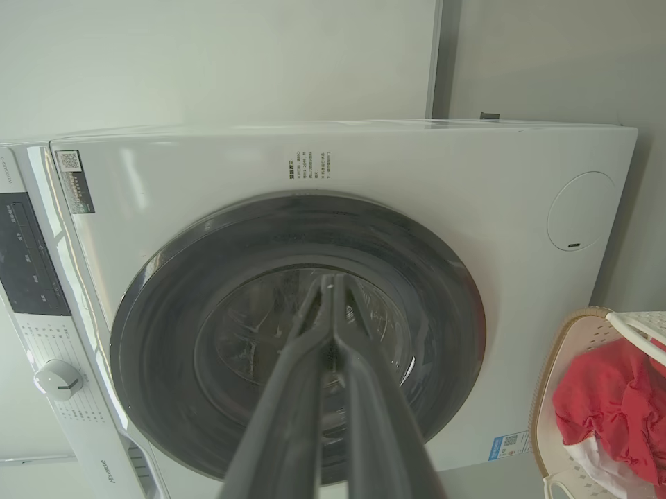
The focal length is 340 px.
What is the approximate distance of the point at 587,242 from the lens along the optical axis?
485mm

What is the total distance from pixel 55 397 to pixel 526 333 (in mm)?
730

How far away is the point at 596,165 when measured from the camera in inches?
17.76

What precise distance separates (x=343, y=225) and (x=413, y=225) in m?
0.086

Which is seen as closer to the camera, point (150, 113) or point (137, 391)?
point (137, 391)

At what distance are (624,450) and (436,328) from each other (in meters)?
0.261

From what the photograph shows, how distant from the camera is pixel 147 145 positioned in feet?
1.301

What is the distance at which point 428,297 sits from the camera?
460 millimetres

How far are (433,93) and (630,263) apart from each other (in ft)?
2.529

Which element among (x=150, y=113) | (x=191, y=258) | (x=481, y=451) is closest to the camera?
(x=191, y=258)

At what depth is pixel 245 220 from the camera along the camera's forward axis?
1.324ft

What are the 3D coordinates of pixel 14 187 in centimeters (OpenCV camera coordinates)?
(-38.9, -7.6, 42.6)

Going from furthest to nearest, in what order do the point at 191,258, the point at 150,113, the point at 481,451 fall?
the point at 150,113 → the point at 481,451 → the point at 191,258

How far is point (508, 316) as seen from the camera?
0.511m

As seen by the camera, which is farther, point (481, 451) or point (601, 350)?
point (481, 451)

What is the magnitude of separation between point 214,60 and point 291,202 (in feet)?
2.423

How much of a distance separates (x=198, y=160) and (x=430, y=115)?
86.3cm

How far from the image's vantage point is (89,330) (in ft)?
1.554

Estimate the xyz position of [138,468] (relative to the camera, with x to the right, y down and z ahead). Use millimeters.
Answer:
(-337, 378, 564)

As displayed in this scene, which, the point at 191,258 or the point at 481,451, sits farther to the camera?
the point at 481,451

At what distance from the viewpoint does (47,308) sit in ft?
1.545

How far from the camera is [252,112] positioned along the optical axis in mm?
990

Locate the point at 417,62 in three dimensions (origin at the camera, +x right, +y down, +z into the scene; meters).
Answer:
(0.241, -0.533, 0.997)
